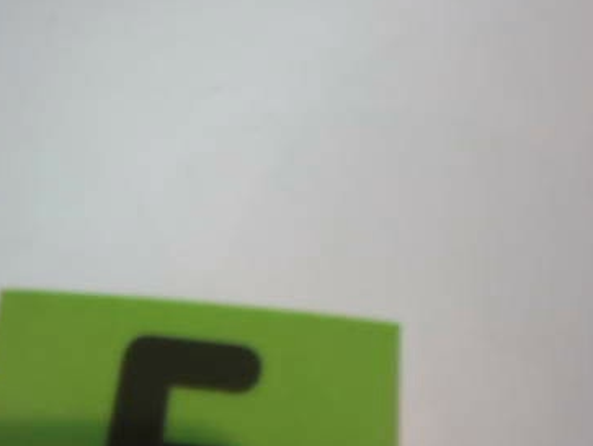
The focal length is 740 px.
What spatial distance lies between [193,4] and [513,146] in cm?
10.7

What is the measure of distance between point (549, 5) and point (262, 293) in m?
0.14

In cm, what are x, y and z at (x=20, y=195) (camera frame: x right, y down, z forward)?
(-7.6, -0.8, 20.0)

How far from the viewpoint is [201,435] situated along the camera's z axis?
85 millimetres

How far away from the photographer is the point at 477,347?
200 millimetres

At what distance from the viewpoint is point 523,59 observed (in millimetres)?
238

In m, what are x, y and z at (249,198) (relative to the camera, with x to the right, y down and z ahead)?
(-0.013, -0.007, 0.208)

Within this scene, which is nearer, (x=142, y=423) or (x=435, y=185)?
(x=142, y=423)

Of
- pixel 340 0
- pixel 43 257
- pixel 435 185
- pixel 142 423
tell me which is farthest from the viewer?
pixel 340 0

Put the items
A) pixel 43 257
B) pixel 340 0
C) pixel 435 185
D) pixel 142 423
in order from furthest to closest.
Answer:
pixel 340 0
pixel 435 185
pixel 43 257
pixel 142 423

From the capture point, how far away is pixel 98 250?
197mm

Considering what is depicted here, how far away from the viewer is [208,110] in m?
0.22

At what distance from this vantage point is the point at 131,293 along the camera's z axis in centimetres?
19.4

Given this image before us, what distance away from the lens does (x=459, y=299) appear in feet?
0.67

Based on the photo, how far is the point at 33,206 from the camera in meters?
0.20

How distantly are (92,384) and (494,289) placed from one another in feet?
0.47

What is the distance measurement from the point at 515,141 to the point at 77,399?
0.569ft

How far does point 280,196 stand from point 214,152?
23 mm

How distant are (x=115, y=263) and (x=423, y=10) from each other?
5.03 inches

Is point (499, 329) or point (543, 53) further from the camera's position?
point (543, 53)

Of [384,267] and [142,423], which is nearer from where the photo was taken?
[142,423]

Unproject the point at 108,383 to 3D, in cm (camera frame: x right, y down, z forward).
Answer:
(-2.2, 1.9, 8.6)

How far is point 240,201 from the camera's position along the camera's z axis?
8.18 inches
